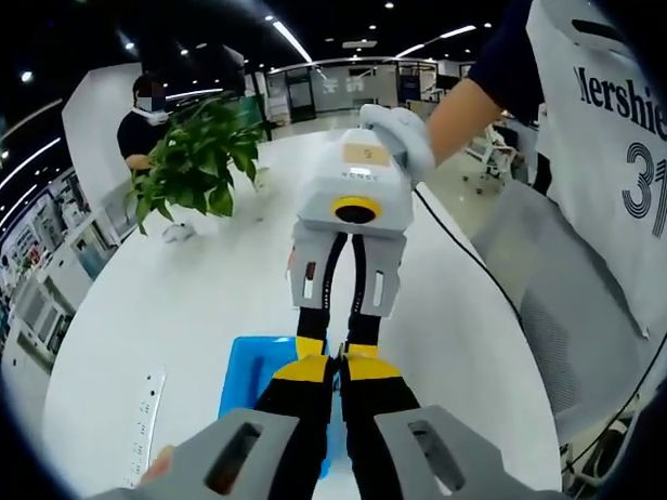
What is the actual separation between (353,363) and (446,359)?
222 mm

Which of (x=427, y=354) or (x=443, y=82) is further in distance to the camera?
(x=443, y=82)

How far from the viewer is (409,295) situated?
0.34 metres

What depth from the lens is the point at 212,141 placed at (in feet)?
1.25

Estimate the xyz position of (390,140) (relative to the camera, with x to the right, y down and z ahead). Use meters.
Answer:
(0.035, -0.068, 0.126)

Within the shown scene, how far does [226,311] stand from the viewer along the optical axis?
0.36 m

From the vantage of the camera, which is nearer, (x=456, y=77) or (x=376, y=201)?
(x=376, y=201)

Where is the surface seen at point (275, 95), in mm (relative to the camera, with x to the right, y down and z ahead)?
(-1628, -4342, 5194)

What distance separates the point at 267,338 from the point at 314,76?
21.959 feet

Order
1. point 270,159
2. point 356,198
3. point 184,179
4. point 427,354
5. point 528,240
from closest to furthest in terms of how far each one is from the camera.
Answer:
point 356,198 < point 427,354 < point 528,240 < point 184,179 < point 270,159

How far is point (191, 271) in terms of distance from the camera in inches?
17.99

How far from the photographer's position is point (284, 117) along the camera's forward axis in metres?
5.58

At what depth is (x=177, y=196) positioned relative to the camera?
39.2 centimetres

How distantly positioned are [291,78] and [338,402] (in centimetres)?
686.3

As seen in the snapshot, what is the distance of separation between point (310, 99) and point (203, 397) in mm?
6715

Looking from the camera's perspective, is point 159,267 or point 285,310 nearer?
point 285,310

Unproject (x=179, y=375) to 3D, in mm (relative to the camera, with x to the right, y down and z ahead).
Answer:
(-244, 197, 258)

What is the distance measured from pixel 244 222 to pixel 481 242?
58.1cm

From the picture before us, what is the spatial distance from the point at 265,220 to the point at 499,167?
2.22 metres

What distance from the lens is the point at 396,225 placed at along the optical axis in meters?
0.14

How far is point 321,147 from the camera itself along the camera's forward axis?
1110 millimetres

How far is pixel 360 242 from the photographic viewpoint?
0.17m

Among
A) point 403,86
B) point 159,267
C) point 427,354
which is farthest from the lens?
point 403,86
